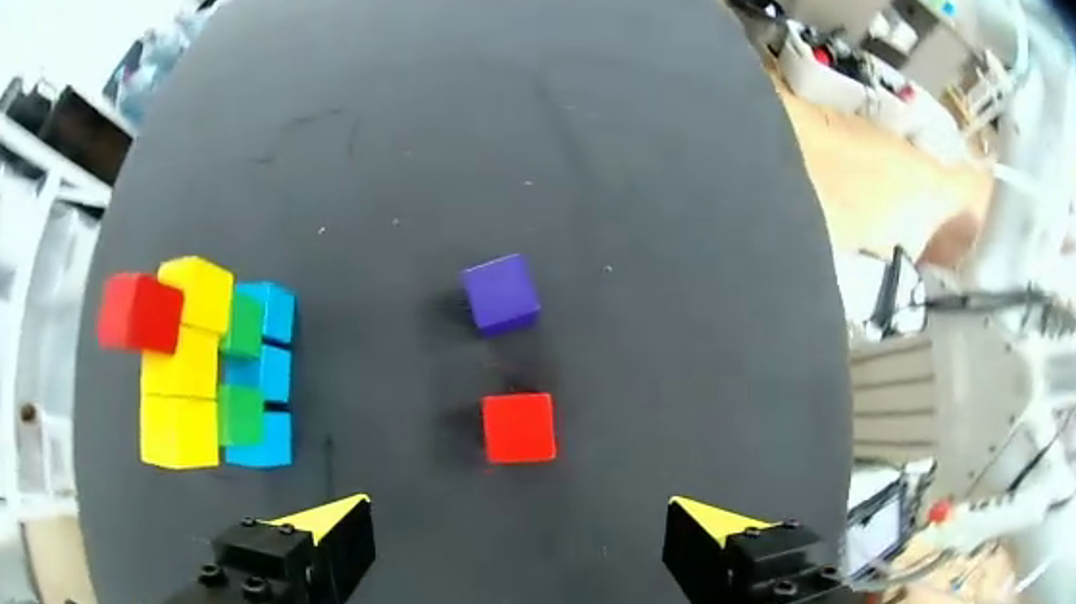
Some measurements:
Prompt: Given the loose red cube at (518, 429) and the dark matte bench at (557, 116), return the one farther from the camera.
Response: The dark matte bench.

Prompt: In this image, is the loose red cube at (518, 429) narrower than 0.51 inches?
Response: No.

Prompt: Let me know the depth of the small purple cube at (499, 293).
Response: 18.6 centimetres.

